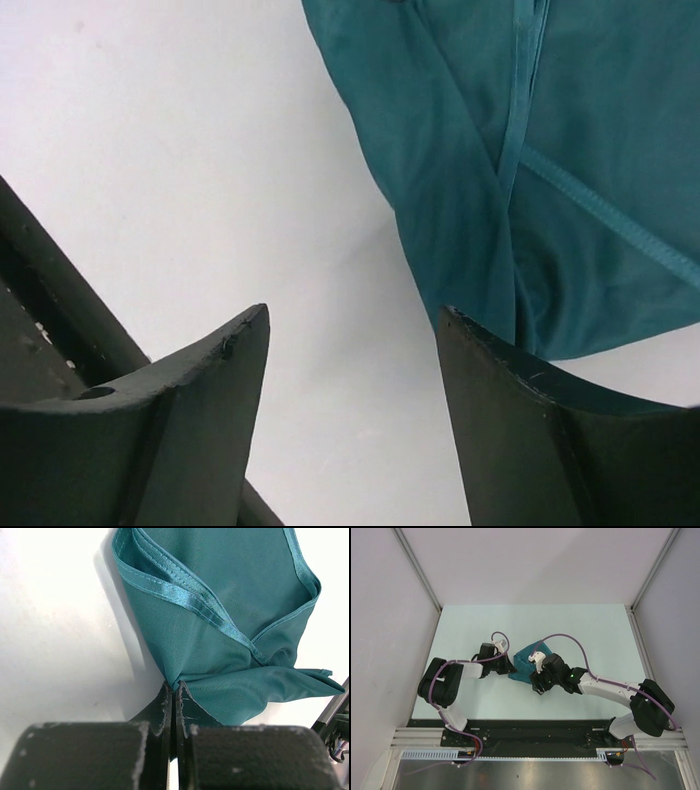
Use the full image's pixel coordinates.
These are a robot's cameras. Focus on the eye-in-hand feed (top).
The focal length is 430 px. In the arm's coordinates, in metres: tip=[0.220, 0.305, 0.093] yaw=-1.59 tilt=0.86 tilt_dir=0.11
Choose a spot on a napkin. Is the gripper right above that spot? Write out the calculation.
Napkin: at (547, 164)
Spot straight below the gripper: (374, 292)
Error right in the image: about 0.084 m
Error up in the image: about 0.062 m
Image right, in the arm's axes = (cos(yaw), sin(yaw)) = (cos(-1.59), sin(-1.59)) = (-0.019, -1.000)
Image up, in the arm's axes = (-sin(yaw), cos(yaw)) = (1.000, -0.019)
Move = error right * image right + error up * image up = 0.084 * (-0.019, -1.000) + 0.062 * (1.000, -0.019) = (0.060, -0.085) m
Goal = tip + move = (0.220, 0.305) + (0.060, -0.085) = (0.280, 0.220) m
Distance to move = sqrt(0.060^2 + (-0.085)^2) = 0.104 m
Lined up (within 0.02 m)? 0.104 >= 0.02, so no
